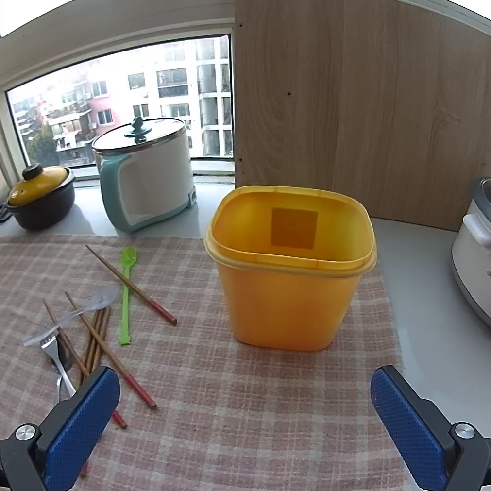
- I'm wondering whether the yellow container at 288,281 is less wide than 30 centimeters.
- yep
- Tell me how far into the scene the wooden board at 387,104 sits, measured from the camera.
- approximately 38.3 centimeters
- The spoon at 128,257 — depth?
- approximately 42.7 centimeters
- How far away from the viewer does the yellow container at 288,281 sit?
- approximately 22.9 centimeters
